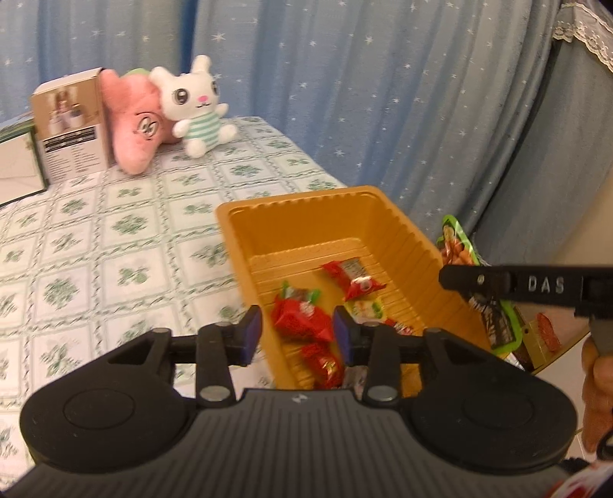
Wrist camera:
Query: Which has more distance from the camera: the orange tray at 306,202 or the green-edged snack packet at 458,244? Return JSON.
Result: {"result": "orange tray"}
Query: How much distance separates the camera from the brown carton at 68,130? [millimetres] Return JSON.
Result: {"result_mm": 344}
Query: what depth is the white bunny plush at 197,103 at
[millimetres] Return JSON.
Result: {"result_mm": 429}
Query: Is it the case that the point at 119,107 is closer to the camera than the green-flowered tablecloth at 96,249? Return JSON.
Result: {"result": false}
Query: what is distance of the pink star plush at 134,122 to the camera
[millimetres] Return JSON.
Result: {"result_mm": 412}
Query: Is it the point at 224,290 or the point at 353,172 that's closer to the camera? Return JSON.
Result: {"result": "point at 224,290"}
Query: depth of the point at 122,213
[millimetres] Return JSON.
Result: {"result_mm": 348}
